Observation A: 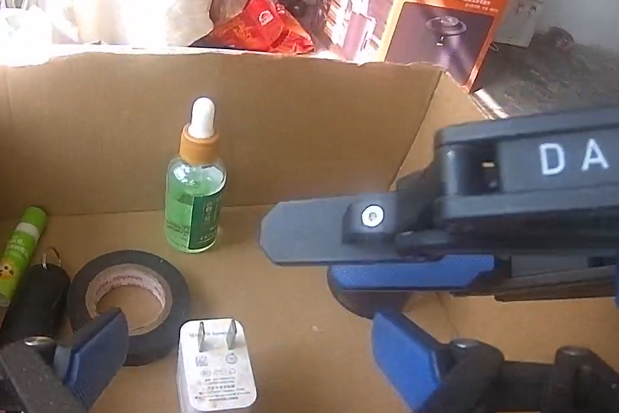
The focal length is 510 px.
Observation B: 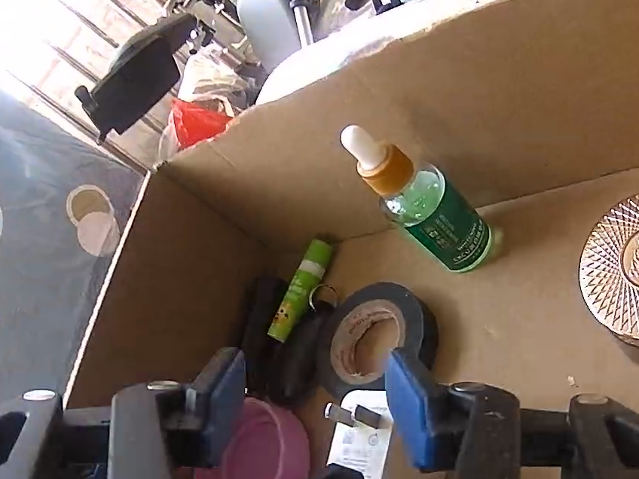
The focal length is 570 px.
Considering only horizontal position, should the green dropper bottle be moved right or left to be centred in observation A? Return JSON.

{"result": "right"}

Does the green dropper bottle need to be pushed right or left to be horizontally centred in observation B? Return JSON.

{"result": "left"}

